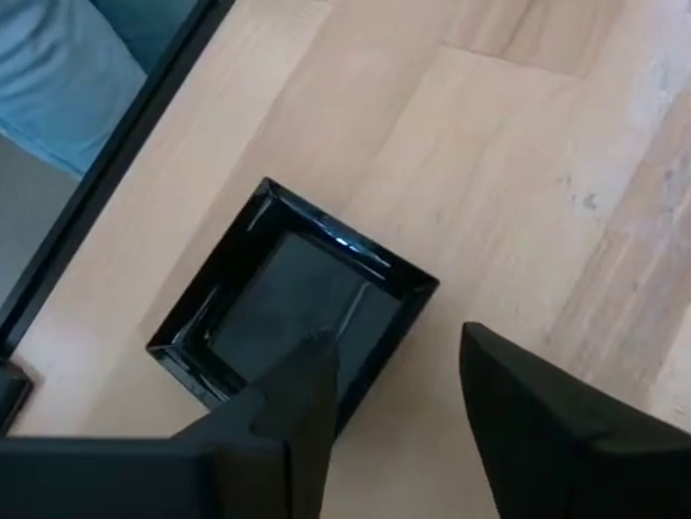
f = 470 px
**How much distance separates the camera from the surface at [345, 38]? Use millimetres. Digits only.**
169

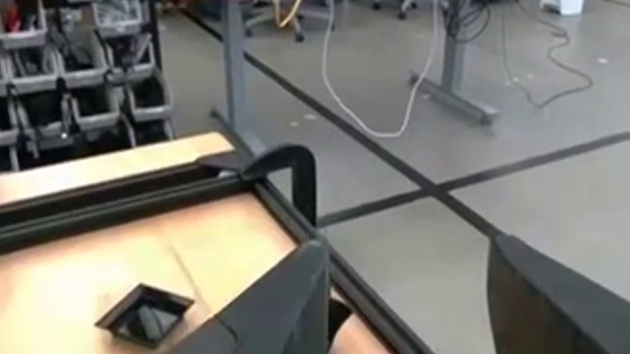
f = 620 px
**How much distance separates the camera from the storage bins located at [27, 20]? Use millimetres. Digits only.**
2058

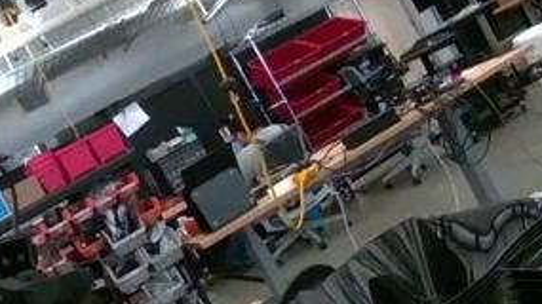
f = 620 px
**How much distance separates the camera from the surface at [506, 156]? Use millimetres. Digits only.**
4267

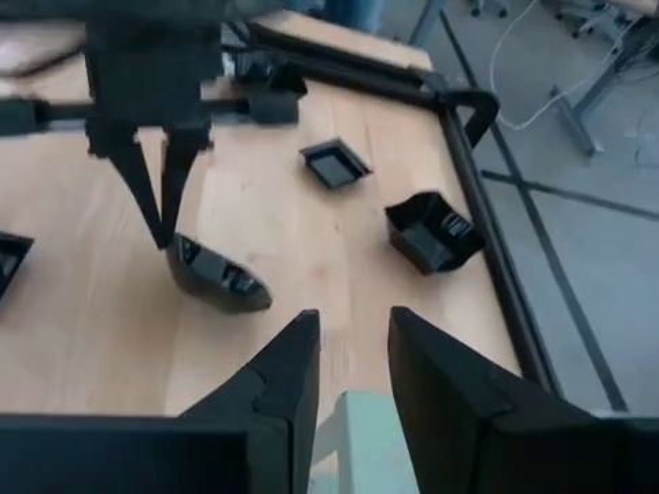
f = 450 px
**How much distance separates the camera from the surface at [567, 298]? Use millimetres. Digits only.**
1822

